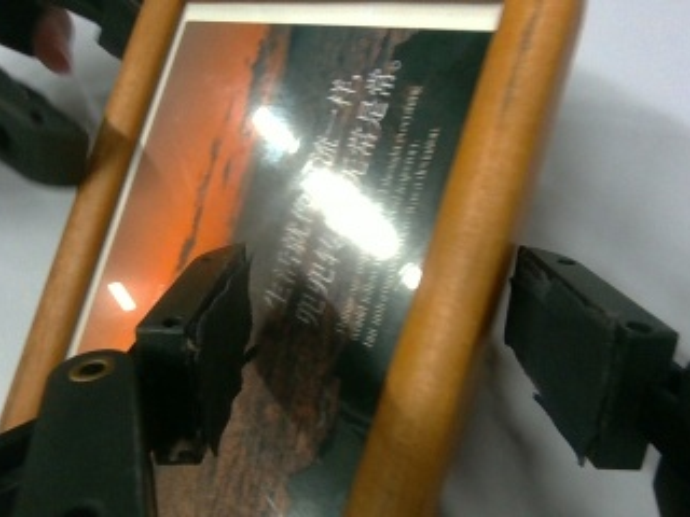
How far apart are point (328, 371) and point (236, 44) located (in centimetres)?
8.9

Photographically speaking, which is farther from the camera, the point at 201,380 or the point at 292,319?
the point at 292,319

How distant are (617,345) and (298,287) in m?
0.06

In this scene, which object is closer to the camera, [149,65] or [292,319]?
[292,319]

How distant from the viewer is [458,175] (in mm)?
91

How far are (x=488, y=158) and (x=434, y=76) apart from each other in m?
0.02

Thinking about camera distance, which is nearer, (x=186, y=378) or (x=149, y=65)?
(x=186, y=378)

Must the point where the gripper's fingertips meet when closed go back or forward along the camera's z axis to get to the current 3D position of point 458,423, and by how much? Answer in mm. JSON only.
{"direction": "back", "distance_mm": 23}

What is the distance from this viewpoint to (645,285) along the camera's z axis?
0.388ft

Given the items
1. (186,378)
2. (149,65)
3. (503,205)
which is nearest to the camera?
(186,378)

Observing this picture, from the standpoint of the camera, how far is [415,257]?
0.10m

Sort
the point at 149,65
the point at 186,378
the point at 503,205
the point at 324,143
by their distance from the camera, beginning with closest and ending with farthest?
the point at 186,378 → the point at 503,205 → the point at 324,143 → the point at 149,65

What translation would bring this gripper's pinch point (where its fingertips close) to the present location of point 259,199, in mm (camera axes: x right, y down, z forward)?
(-27, -21, 0)

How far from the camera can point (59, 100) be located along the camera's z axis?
239 mm

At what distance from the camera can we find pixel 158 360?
0.207ft

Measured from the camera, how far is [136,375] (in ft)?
0.20

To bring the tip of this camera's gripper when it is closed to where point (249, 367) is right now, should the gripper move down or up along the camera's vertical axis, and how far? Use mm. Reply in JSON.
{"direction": "down", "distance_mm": 18}

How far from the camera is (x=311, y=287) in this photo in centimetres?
10.3

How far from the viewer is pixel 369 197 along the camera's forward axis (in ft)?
0.33

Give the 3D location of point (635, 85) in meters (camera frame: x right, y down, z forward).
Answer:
(0.086, -0.051, 0.140)

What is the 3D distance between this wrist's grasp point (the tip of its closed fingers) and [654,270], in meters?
0.07

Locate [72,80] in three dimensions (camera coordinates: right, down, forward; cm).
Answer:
(-14.4, -9.4, 24.2)

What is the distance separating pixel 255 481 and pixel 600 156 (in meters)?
0.12

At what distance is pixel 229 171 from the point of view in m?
0.12

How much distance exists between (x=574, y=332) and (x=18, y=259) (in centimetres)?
21.5

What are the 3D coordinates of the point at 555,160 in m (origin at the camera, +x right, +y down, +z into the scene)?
(0.062, -0.029, 0.139)
